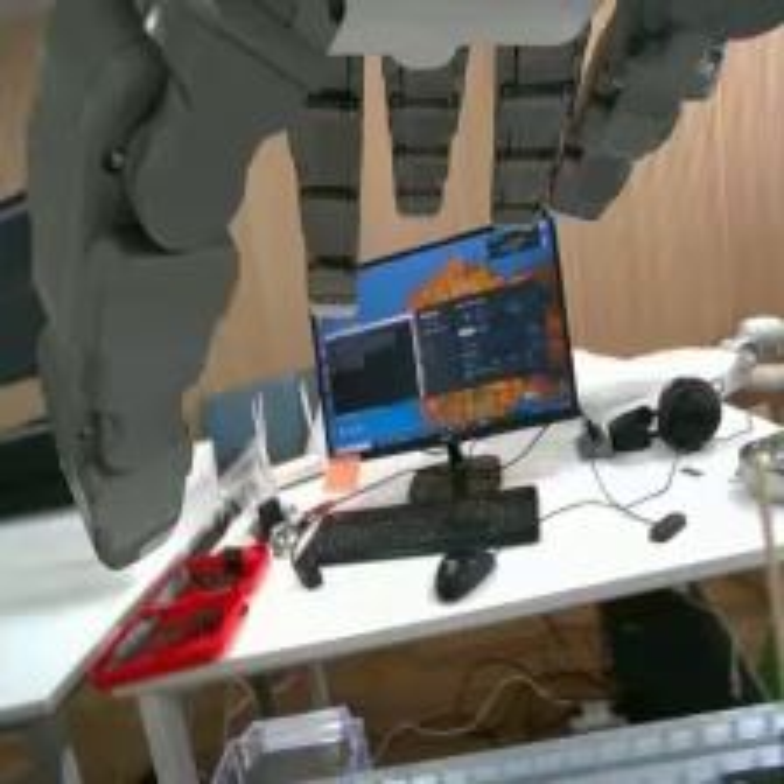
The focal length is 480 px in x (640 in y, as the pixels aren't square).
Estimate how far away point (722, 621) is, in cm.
94.7
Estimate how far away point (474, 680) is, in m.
1.71
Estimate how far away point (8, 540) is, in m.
1.00
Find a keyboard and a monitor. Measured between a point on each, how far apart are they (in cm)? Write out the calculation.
Keyboard: pixel (509, 519), depth ≈ 83.4 cm
Monitor: pixel (467, 337), depth ≈ 101.6 cm
Offset in the image plane ≈ 25.8 cm
Depth offset = 101.6 - 83.4 = 18.2 cm
Straight-line distance = √(offset in the image plane² + depth offset²) = √(25.8² + 18.2²) = 31.6 cm
